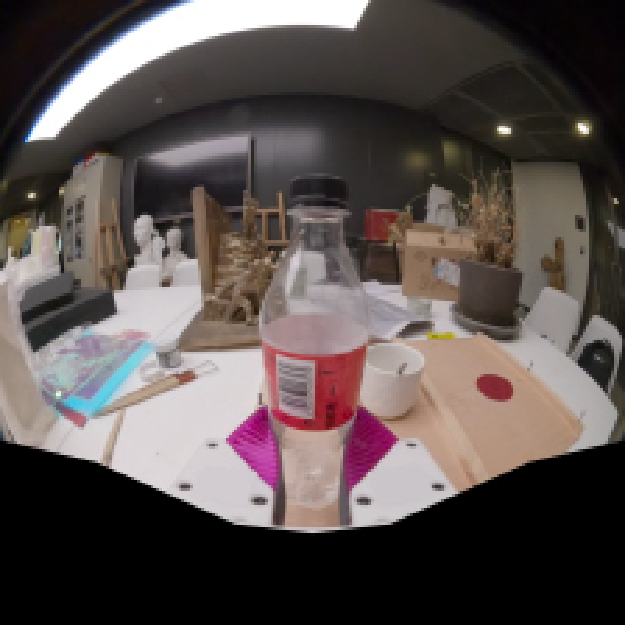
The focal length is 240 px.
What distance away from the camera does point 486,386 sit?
36.0cm

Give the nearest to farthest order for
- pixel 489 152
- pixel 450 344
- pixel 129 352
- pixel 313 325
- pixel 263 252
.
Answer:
1. pixel 313 325
2. pixel 129 352
3. pixel 450 344
4. pixel 263 252
5. pixel 489 152

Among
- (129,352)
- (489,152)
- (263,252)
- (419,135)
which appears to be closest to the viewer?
(129,352)

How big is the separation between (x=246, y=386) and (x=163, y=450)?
0.19 m

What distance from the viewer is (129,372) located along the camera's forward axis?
38.9 cm

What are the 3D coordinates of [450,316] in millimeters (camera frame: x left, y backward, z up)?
(-454, -722, -18)

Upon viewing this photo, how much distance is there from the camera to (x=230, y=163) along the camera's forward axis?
204.5 cm

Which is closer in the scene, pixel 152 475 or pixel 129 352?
pixel 152 475

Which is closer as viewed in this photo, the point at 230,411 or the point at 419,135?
the point at 230,411

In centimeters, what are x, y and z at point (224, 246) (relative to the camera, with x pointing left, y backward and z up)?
(26.3, -66.7, 18.9)

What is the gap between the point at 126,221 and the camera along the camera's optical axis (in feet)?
6.86

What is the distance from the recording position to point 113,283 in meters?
2.00

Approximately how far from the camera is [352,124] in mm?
2066

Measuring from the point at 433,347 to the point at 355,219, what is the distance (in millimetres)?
2207

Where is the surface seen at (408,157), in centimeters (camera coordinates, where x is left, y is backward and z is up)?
(-109.2, -224.0, 177.0)

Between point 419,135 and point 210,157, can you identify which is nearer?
point 210,157

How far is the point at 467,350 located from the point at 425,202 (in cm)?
251.8

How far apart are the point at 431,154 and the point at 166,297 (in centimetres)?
304.9

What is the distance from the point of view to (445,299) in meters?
0.90

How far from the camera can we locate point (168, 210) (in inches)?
83.20

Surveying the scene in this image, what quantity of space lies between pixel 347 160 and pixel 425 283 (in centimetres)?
199.7

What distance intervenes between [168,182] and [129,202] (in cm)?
62.0

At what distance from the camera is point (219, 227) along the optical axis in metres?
0.69
